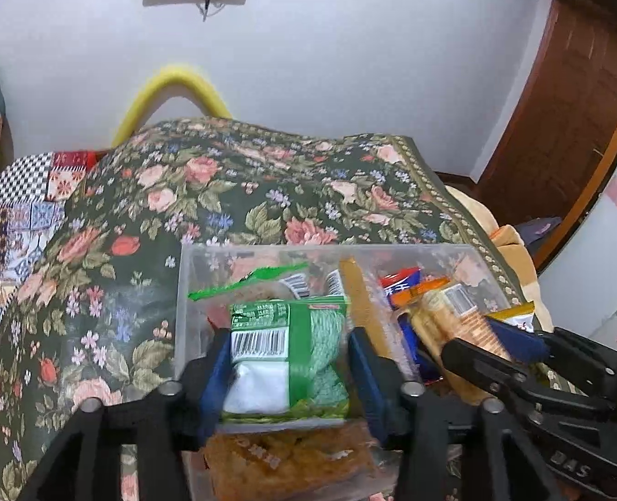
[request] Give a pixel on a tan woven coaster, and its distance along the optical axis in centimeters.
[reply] I'd need a view that shows the tan woven coaster, and this one doesn't.
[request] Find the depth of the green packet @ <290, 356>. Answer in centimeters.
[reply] 10.0cm
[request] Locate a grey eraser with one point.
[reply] I don't see any grey eraser in this image.
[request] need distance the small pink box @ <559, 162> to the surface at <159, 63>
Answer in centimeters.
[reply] I can't find the small pink box in this picture.
